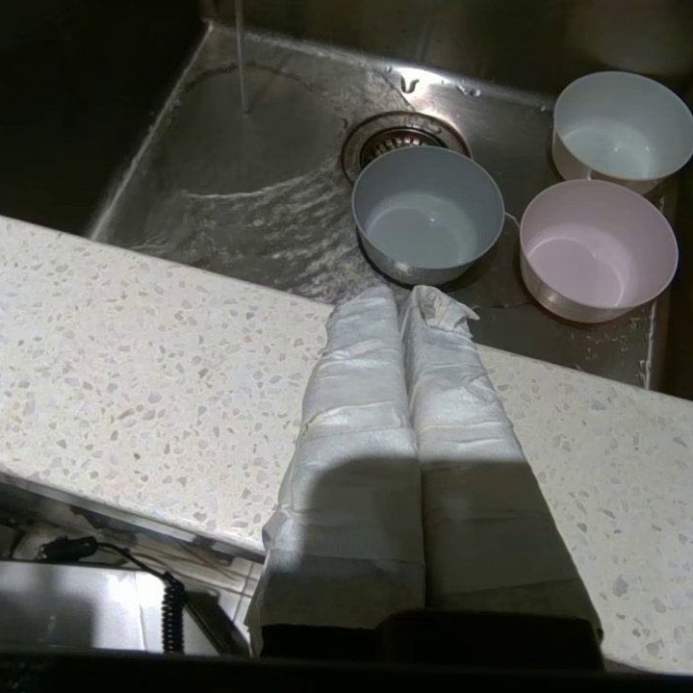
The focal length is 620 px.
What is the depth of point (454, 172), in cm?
52.8
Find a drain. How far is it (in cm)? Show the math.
Position in the image: (392, 131)
Endpoints: (341, 153), (452, 128)
Apparent span = √((452 − 341)² + (153 − 128)²) = 114 px
True span ≈ 11.0 cm
Depth = focal length × true span / apparent span = 620 × 11.0 / 114 = 59.8 cm
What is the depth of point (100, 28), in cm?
47.3
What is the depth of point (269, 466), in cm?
21.7
